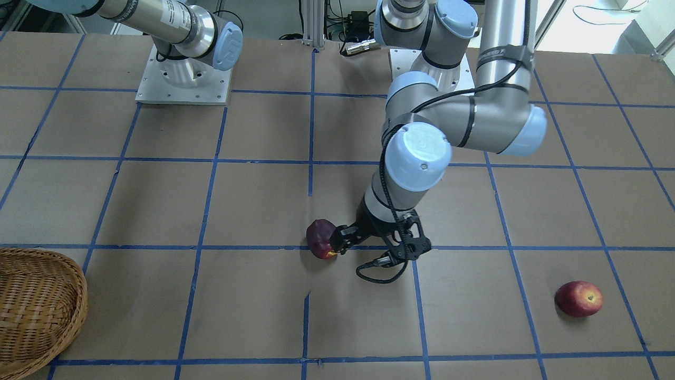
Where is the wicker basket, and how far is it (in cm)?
(44, 307), 74.0 cm
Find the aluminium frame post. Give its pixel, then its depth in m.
(314, 10), 1.088 m
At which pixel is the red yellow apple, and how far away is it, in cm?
(574, 297), 76.6 cm
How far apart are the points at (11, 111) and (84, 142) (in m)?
0.242
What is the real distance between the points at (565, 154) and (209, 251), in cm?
97.9
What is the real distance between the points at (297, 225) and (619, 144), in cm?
94.5
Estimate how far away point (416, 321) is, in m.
0.781
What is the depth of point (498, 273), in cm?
84.0
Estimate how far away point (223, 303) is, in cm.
78.1
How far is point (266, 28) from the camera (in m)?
2.282
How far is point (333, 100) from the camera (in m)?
1.090
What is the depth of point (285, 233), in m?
0.865
